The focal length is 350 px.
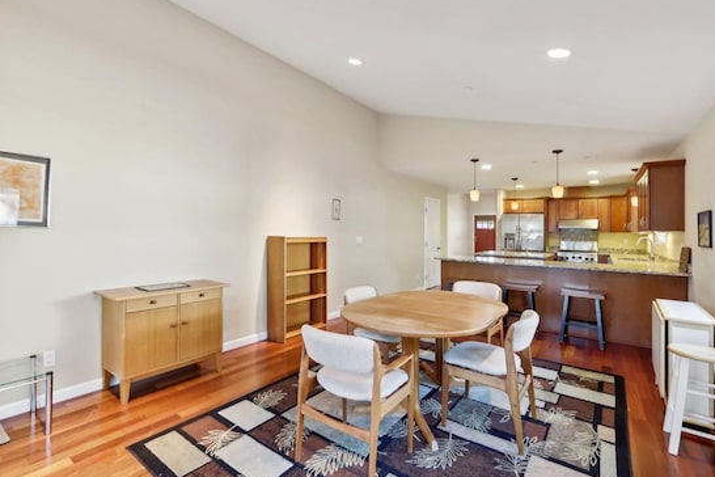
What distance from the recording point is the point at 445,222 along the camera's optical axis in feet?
28.2

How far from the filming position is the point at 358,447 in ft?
6.87

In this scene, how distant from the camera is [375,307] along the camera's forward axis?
2649 millimetres

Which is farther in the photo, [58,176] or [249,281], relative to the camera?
[249,281]

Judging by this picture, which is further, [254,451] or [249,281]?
[249,281]

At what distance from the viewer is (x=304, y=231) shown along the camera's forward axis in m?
4.75

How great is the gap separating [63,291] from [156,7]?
257cm

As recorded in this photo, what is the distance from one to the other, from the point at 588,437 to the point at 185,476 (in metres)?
2.38

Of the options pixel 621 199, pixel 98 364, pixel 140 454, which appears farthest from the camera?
pixel 621 199

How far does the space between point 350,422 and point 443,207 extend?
266 inches

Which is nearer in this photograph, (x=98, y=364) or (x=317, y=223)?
(x=98, y=364)

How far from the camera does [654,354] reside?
10.7 feet

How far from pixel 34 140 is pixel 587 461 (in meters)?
4.09

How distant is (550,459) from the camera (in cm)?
201

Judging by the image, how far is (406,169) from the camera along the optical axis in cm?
637

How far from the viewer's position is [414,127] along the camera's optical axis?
561 centimetres

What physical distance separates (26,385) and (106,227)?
1.24 meters

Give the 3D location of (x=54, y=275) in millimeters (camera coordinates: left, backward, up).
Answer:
(2254, -2552, -278)

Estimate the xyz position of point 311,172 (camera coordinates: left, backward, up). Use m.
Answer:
(0.64, -4.81, 0.90)

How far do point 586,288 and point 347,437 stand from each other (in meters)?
3.66

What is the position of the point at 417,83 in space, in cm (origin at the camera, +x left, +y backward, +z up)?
(-63, -384, 166)

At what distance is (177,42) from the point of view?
3.29m

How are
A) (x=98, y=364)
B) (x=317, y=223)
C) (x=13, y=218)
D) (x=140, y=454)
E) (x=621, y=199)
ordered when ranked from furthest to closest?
(x=621, y=199)
(x=317, y=223)
(x=98, y=364)
(x=13, y=218)
(x=140, y=454)
